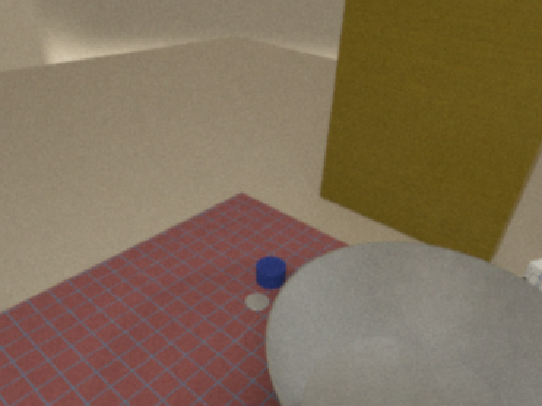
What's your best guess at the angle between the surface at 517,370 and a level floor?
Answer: 69°
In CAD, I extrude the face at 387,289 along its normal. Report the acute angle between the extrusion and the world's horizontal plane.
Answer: 19°
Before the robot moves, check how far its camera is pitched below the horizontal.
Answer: 31°
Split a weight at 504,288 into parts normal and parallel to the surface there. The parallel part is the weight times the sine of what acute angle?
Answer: 76°
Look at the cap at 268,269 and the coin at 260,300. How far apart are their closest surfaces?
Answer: 1.0 cm
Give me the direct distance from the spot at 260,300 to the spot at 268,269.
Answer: 3.3 cm
